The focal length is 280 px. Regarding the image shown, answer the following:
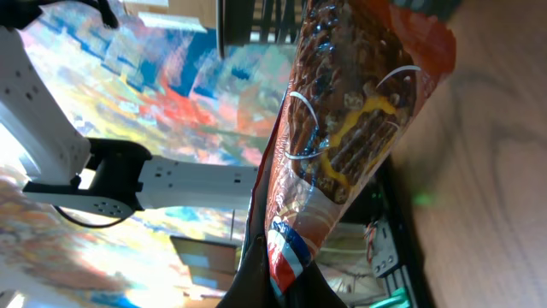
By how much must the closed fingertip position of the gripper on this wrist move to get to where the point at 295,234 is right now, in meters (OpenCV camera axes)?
(0.006, -0.014, -0.026)

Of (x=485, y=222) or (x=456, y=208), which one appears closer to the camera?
(x=485, y=222)

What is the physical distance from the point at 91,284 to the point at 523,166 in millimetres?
3624

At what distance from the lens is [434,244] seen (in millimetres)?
320

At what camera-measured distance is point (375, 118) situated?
2.72 inches

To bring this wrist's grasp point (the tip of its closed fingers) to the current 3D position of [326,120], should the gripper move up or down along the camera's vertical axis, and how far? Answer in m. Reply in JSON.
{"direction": "up", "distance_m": 0.043}

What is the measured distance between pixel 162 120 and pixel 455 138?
40.18 inches

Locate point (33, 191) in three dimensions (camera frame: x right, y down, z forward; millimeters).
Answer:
(-278, 45, 321)

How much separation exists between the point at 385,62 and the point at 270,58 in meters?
0.859

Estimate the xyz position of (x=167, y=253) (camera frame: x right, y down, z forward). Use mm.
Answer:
(-828, 803, 2200)

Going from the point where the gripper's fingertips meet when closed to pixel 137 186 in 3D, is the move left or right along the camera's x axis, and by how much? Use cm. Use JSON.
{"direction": "left", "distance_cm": 17.2}

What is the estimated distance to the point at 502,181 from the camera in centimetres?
24.6

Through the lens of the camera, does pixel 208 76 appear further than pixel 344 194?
Yes

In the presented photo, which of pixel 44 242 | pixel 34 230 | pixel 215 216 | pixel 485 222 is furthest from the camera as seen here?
pixel 44 242

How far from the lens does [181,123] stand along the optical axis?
1107 mm

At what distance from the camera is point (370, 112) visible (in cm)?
6.9

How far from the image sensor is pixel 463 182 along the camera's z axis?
28.9 centimetres

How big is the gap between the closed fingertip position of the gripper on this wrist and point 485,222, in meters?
0.262

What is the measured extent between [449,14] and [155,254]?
241.0cm

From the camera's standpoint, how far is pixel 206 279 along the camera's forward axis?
2368mm

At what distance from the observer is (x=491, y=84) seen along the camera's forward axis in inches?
10.52

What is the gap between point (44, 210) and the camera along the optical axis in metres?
1.805

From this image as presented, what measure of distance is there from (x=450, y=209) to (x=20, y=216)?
2527 millimetres

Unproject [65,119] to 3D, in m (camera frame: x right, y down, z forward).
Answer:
(-0.236, -0.038, 0.315)

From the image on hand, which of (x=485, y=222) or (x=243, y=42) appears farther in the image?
(x=243, y=42)

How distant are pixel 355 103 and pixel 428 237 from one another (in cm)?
33.1

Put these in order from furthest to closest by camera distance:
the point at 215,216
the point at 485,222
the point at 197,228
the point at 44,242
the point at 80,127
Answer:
the point at 44,242 > the point at 197,228 > the point at 215,216 > the point at 80,127 > the point at 485,222
